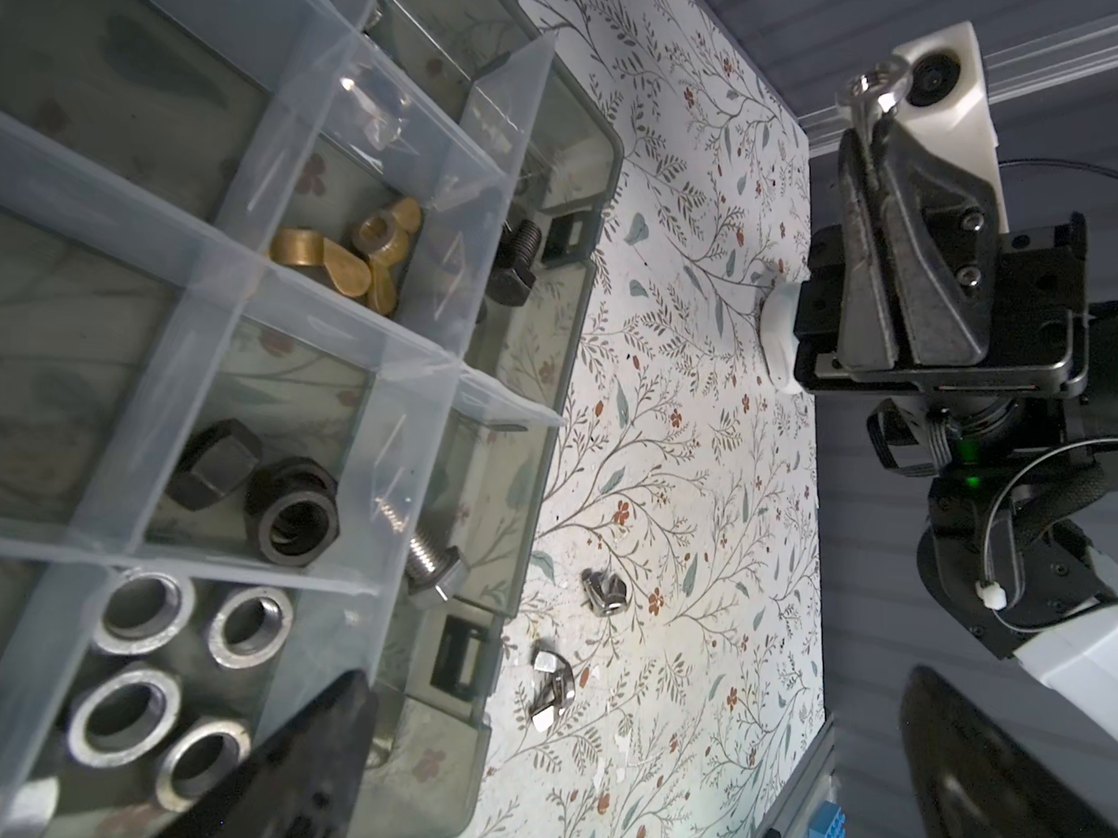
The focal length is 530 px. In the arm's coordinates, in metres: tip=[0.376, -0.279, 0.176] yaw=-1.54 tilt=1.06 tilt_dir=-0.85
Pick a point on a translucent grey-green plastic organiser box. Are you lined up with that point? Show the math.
Translucent grey-green plastic organiser box: at (64, 248)
Where the gripper would land if it went straight down: (278, 594)
Error right in the picture ≈ -0.056 m
Error up in the picture ≈ 0.096 m
Picture right, in the arm's axes = (cos(yaw), sin(yaw)) = (cos(-1.54), sin(-1.54)) = (0.031, -1.000)
Picture up, in the arm's axes = (-sin(yaw), cos(yaw)) = (1.000, 0.031)
Move = error right · picture right + error up · picture up = -0.056 · (0.031, -1.000) + 0.096 · (1.000, 0.031) = (0.094, 0.059) m
Target = tip + move = (0.376, -0.279) + (0.094, 0.059) = (0.470, -0.220) m
Length of the move = √(0.094² + 0.059²) = 0.111 m
Lined up (within 0.02 m)? 0.111 ≥ 0.02, so no
